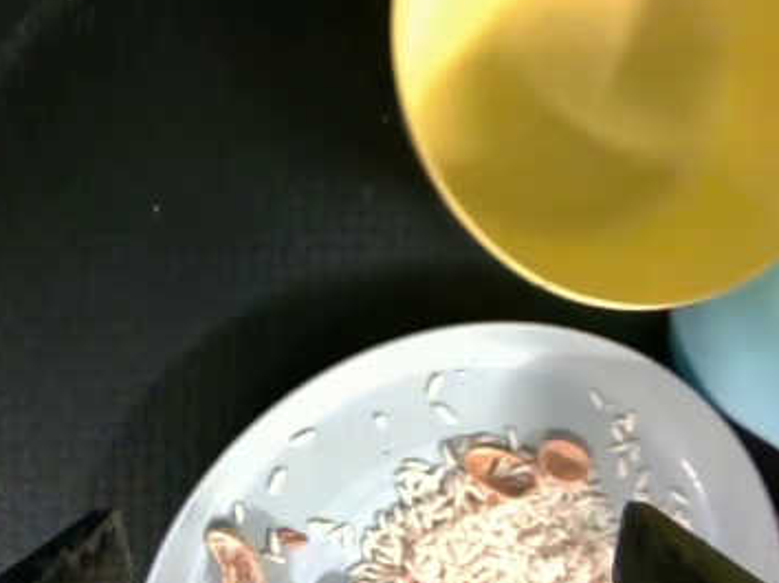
To point the jaws dead-on at the shallow black tray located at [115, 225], how much should they move horizontally and vertically in the gripper frame (inches)? No need to be exact. Say it as you would aloud.
three inches to the left, then zero inches up
How far ahead along the tool axis is the shallow black tray from the TCP (inches)? No need to be exact. Say it as you would aloud.
four inches
